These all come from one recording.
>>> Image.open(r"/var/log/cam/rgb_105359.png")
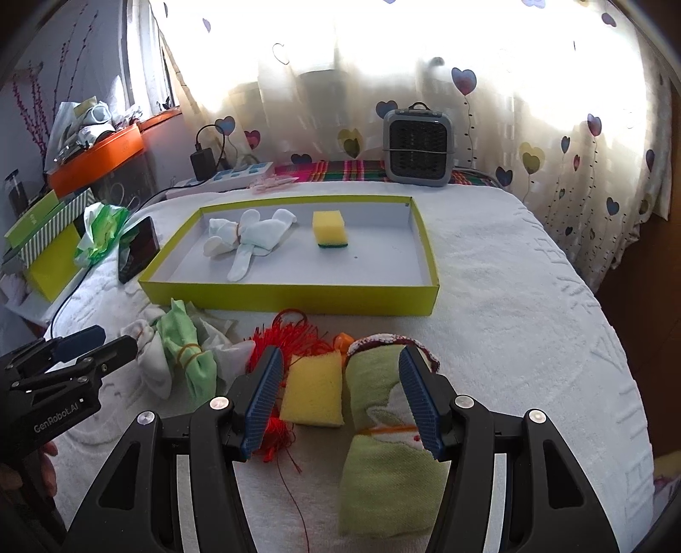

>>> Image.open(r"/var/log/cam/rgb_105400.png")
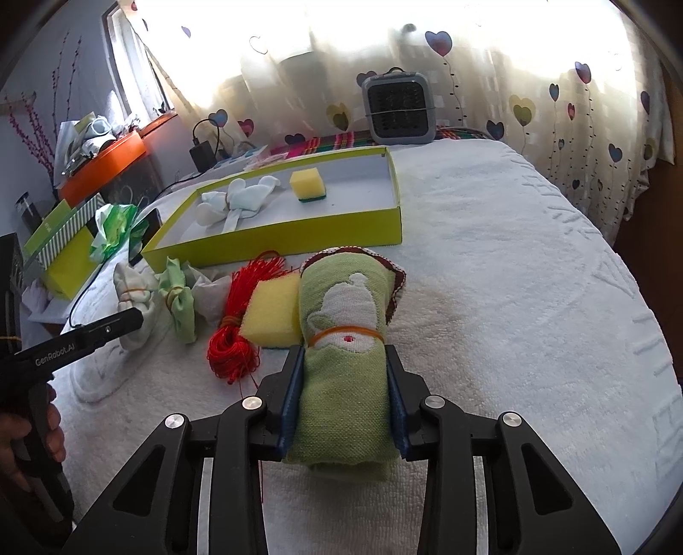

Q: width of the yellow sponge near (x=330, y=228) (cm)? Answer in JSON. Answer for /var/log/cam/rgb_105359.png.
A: {"value_cm": 3.1}
